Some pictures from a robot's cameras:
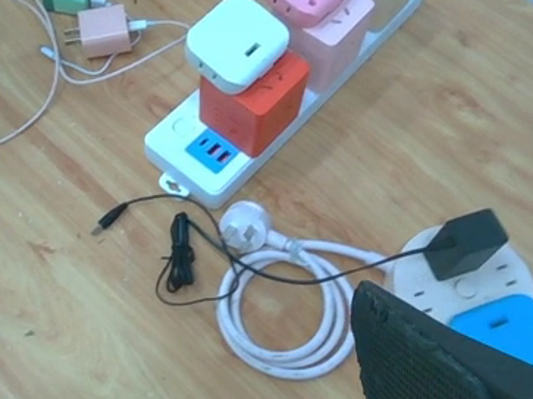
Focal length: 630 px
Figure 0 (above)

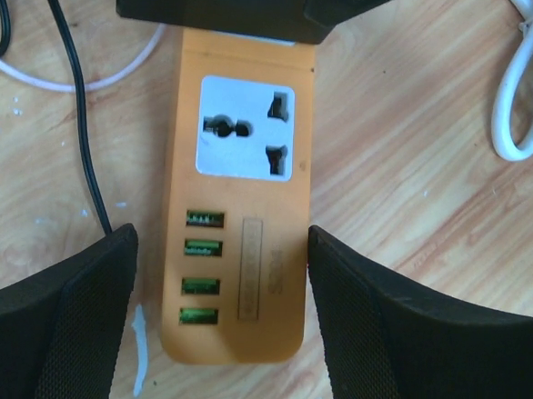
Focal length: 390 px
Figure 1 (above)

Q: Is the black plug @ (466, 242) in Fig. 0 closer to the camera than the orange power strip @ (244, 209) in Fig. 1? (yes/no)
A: no
